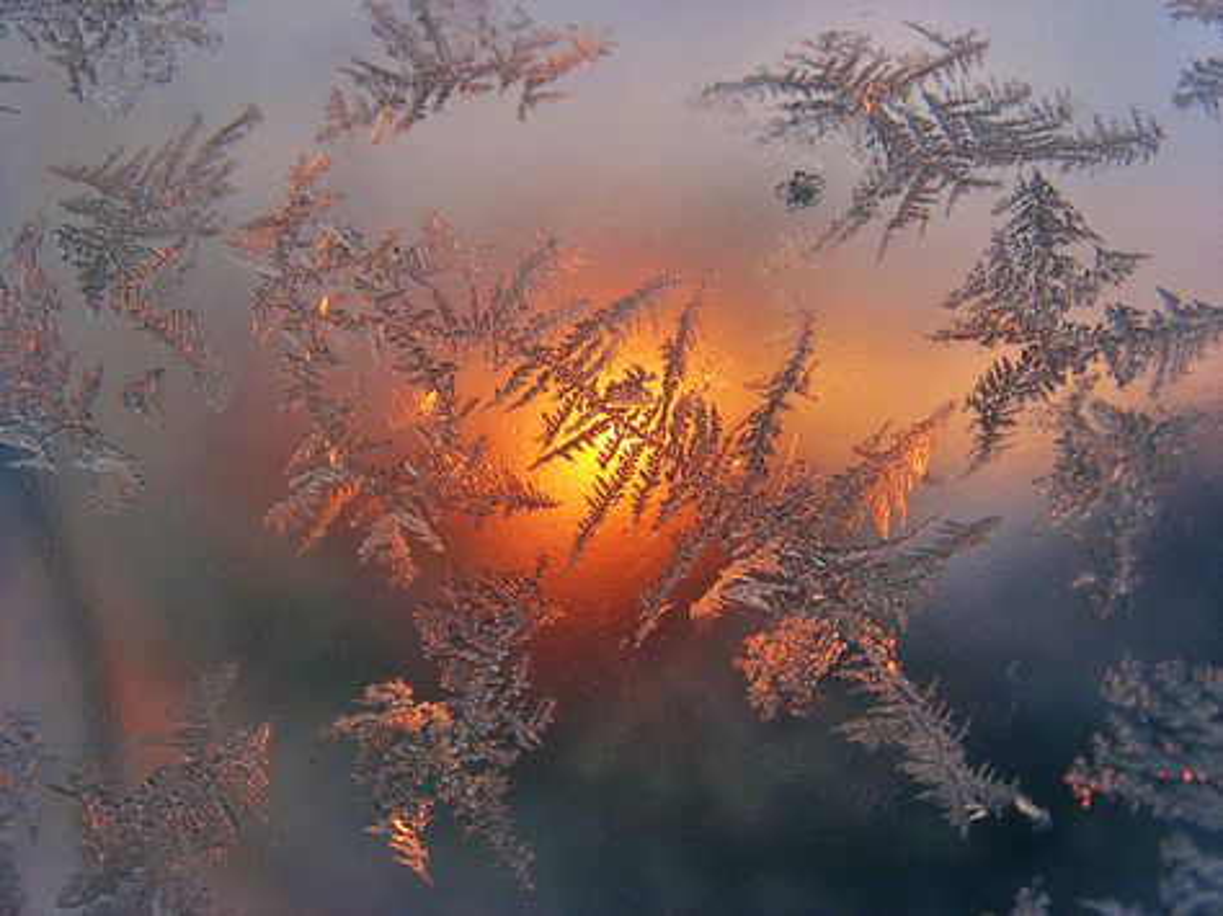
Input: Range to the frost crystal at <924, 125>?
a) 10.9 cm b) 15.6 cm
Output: b) 15.6 cm
